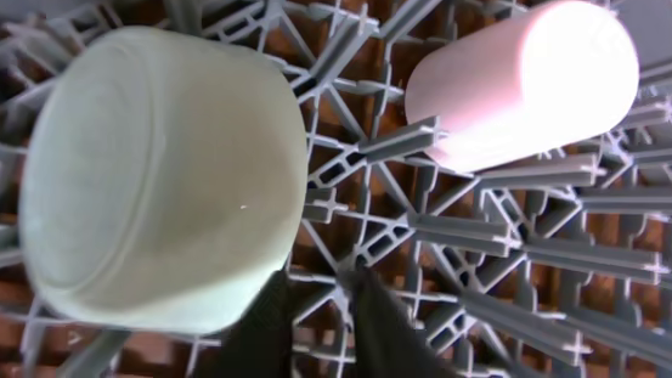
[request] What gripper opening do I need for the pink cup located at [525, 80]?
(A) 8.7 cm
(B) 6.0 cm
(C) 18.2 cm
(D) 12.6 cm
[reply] B
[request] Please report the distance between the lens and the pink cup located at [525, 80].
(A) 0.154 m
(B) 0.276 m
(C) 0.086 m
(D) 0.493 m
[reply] A
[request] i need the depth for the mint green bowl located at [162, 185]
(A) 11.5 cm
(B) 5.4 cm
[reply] A
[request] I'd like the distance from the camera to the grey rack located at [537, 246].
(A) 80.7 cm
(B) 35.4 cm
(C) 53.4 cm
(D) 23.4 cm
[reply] D
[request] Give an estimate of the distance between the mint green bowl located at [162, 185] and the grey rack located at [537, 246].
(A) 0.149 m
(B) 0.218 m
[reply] B
